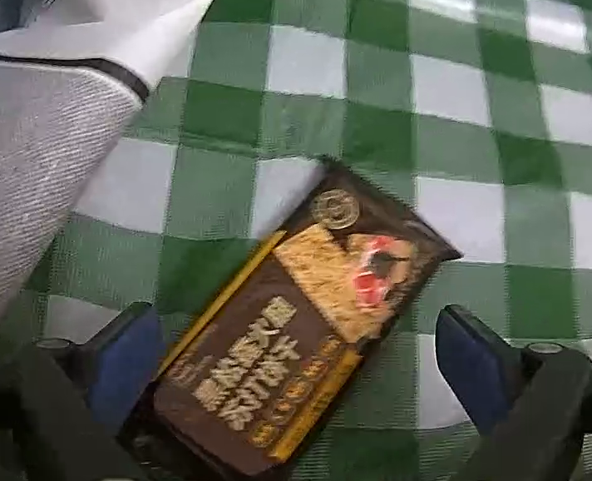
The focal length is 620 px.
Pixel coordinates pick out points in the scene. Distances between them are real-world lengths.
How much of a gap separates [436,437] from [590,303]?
0.08m

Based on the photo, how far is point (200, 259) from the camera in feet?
0.63

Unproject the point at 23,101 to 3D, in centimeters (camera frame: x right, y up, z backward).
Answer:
(-7.8, 3.8, -16.2)

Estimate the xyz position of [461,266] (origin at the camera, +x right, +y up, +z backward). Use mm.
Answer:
(56, -10, -206)

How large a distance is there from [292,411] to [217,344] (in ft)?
0.09

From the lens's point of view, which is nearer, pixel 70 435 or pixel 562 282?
pixel 70 435

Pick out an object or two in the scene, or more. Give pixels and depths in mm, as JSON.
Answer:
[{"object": "dark brown cracker packet", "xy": [298, 327], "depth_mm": 172}]

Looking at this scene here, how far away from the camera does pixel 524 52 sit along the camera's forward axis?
26.0 centimetres

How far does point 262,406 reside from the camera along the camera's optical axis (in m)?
0.16

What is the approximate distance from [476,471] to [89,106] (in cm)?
13.6

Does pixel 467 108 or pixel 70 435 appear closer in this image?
pixel 70 435

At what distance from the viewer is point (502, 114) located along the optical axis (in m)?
0.24

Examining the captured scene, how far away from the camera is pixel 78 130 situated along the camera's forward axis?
6.25 inches

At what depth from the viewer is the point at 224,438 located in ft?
0.51

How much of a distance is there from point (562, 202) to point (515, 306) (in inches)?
1.96

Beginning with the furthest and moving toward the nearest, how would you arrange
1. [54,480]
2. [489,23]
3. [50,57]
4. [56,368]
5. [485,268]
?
1. [489,23]
2. [485,268]
3. [50,57]
4. [56,368]
5. [54,480]

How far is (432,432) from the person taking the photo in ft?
0.59

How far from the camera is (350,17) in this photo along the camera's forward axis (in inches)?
9.61
